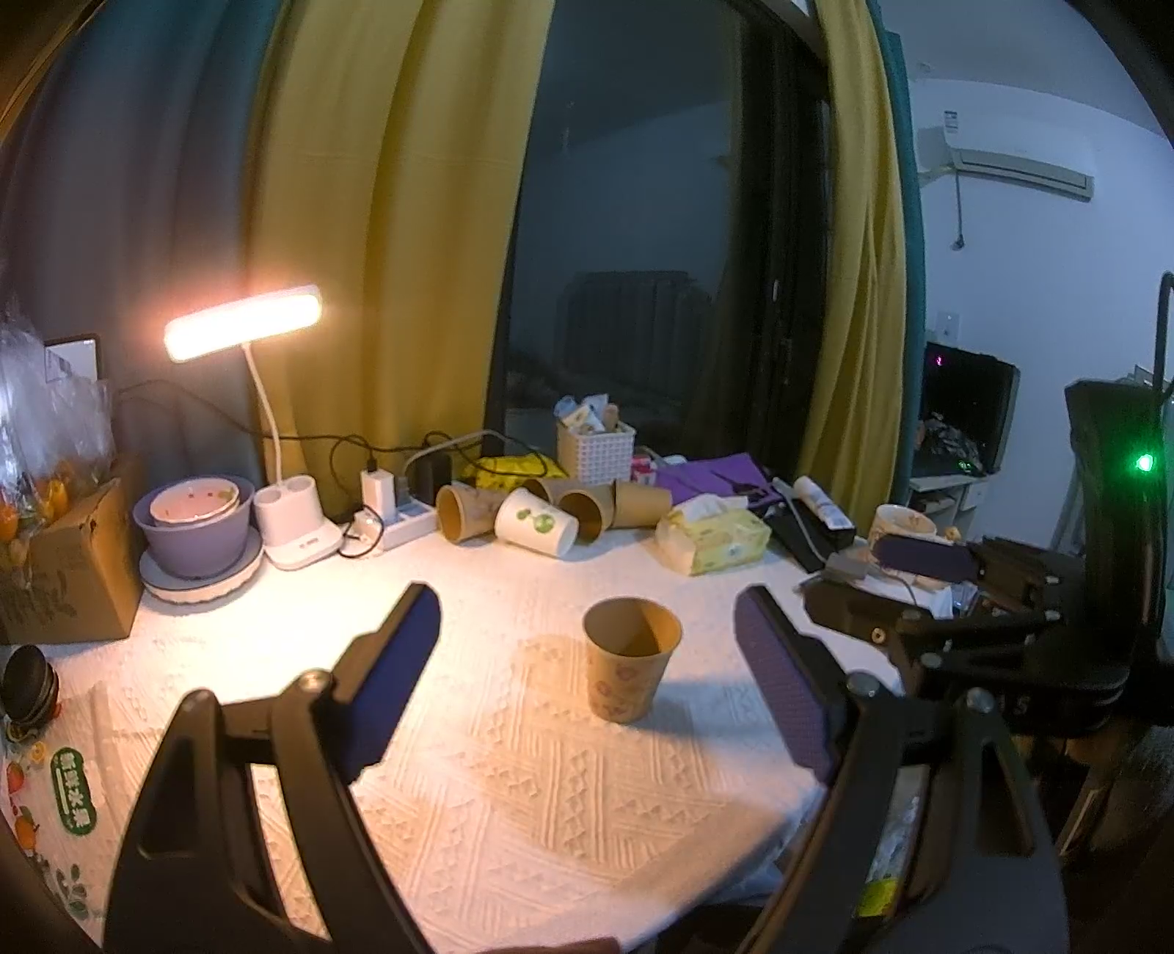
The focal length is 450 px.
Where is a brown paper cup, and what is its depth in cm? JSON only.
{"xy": [633, 637], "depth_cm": 34.0}
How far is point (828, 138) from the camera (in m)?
0.832
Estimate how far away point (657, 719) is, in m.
0.313
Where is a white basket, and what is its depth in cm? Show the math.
Location: (593, 459)
Endpoints: (557, 454), (632, 454)
Size in pixels = 632 - 557 = 75 px
Real size: about 11.6 cm
Distance from the camera = focal length * real size / size in pixels = 450 * 11.6 / 75 = 69.6 cm
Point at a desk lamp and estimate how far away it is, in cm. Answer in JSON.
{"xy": [295, 531], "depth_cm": 46.8}
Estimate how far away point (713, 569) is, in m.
0.515
